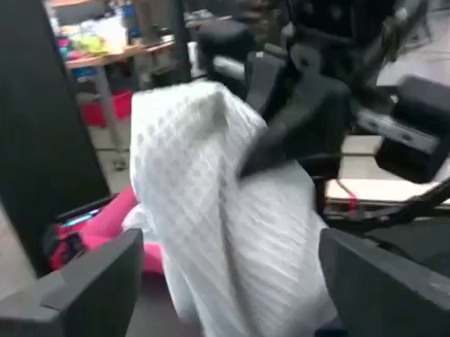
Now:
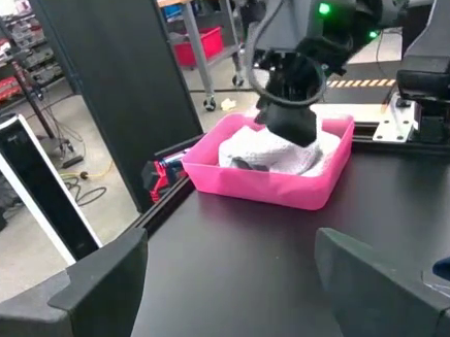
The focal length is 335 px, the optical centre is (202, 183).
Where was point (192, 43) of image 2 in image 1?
[103, 104]
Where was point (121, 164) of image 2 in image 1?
[16, 228]
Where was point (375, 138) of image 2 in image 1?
hidden
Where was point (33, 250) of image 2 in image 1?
out of view
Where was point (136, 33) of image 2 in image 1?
[42, 93]
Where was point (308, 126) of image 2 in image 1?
moved
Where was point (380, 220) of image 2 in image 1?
hidden
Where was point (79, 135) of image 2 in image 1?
out of view
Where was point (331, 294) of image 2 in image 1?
on the gripper
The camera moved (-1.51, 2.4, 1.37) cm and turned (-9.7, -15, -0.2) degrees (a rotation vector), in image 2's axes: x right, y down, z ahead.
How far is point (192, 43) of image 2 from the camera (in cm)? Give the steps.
Same point in image 1: (103, 104)
Lens distortion: small
Corrected for the turn = (103, 104) rotated by (9.7, 15, 0.2) degrees = (191, 45)
Shift in y = 45 - 43 = 2 px, too small to triangulate
Depth by eye: about 289.0 cm
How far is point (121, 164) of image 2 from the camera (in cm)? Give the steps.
Same point in image 1: (16, 228)
Lens distortion: small
Corrected for the turn = (16, 228) rotated by (9.7, 15, 0.2) degrees = (119, 169)
Shift in y = 169 - 164 = 5 px, too small to triangulate
Depth by eye: about 180.1 cm
